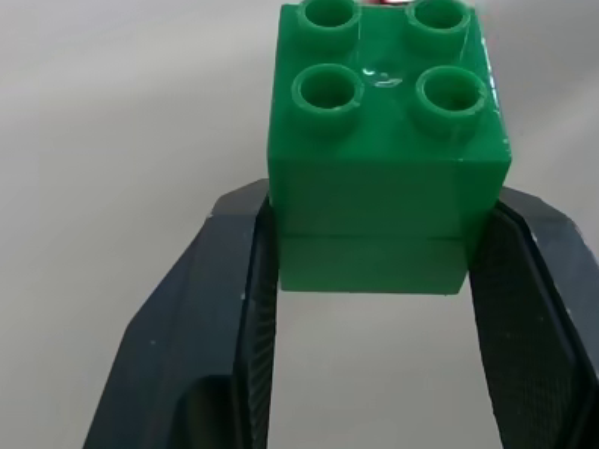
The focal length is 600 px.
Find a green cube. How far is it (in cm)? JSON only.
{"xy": [392, 151], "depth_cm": 8.0}
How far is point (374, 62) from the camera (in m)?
0.091
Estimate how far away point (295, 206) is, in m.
0.088
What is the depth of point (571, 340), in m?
0.063
